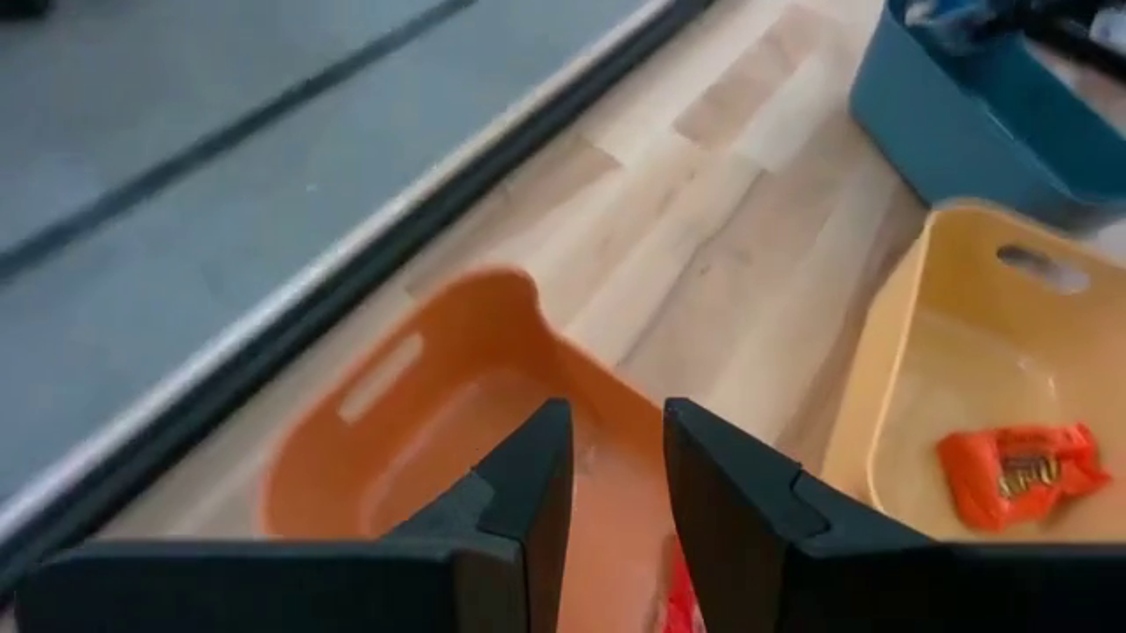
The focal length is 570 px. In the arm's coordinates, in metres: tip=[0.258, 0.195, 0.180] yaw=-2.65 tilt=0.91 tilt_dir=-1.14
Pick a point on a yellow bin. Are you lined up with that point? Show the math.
Yellow bin: at (991, 350)
Going straight down, the gripper lands at: (558, 569)
Error right in the image ≈ 0.264 m
Error up in the image ≈ 0.126 m
Image right, in the arm's axes = (cos(yaw), sin(yaw)) = (cos(-2.65), sin(-2.65)) = (-0.882, -0.472)
Image up, in the arm's axes = (-sin(yaw), cos(yaw)) = (0.472, -0.882)
Move = error right × image right + error up × image up = 0.264 × (-0.882, -0.472) + 0.126 × (0.472, -0.882) = (-0.173, -0.236) m
Target = tip + move = (0.258, 0.195) + (-0.173, -0.236) = (0.085, -0.041) m
Distance to move = √((-0.173)² + (-0.236)²) = 0.293 m
Lined up (within 0.02 m)? 0.293 ≥ 0.02, so no
